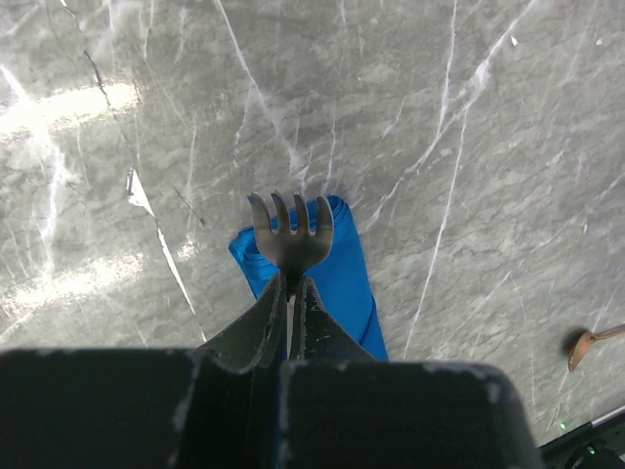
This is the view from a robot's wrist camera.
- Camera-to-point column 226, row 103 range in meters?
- approx. 0.215 m
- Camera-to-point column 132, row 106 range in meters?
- approx. 0.202 m
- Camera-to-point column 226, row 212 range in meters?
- approx. 0.237 m
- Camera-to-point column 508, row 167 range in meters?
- approx. 0.291 m
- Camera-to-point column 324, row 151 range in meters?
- approx. 0.243 m
